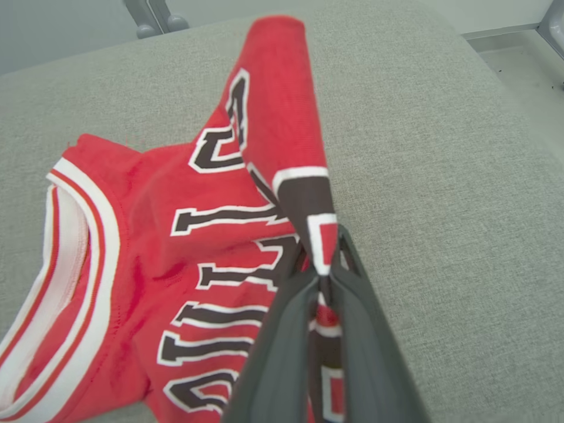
I'd like the distance from the camera to point <95, 254>. Report lengths in cm. No need to be exact.
Somewhere near 19 centimetres.
I'd like the distance from the camera to point <504, 365>. Report lengths in cm. No need to be exact.
Somewhere near 15 centimetres.
I'd like the distance from the camera to point <120, 370>. Report lengths in cm. No need to be exact.
Somewhere near 16 centimetres.
